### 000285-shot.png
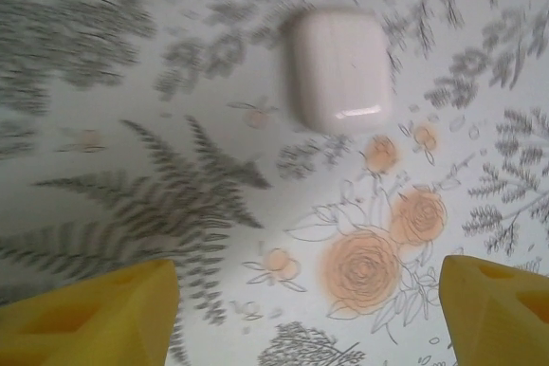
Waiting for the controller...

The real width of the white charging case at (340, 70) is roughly 4.7 centimetres.
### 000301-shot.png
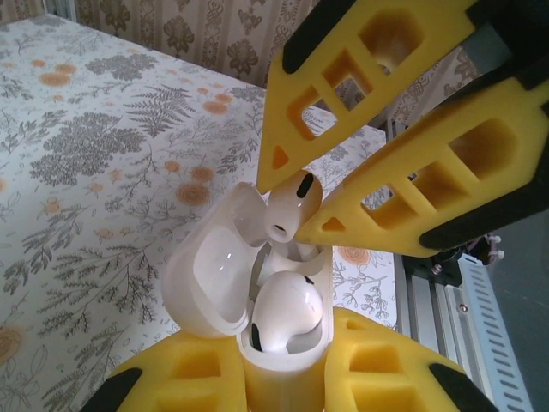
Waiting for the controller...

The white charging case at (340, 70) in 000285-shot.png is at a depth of 17.0 centimetres.
